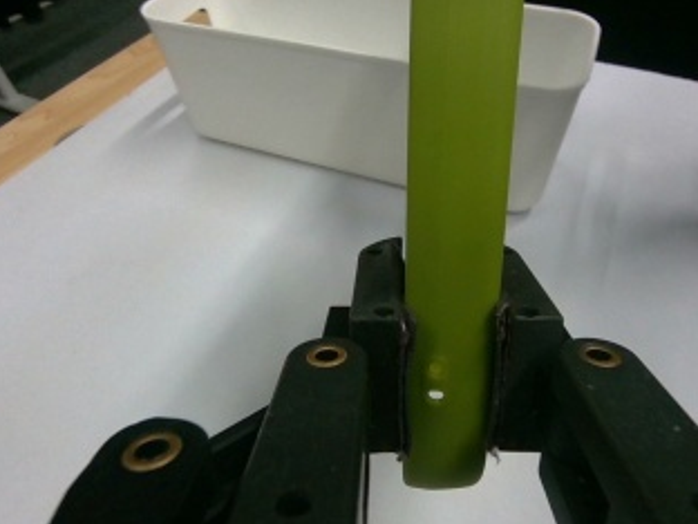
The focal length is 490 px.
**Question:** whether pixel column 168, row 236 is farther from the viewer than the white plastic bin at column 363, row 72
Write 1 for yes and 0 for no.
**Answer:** 1

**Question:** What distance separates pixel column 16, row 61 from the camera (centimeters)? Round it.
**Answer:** 188 centimeters

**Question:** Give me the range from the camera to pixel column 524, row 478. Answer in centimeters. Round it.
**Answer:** 21 centimeters

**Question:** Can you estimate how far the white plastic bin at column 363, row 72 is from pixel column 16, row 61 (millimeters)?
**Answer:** 2109 millimeters

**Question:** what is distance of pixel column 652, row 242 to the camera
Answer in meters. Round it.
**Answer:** 0.29 meters

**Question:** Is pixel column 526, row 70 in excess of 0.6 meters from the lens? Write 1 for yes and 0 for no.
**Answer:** 0

